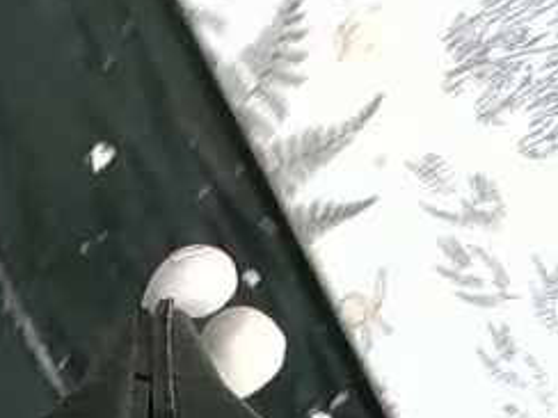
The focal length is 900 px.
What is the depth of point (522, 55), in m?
0.238
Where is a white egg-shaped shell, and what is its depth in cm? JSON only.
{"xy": [241, 334], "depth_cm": 24.2}
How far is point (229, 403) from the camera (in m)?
0.102
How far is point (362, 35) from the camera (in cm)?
23.8
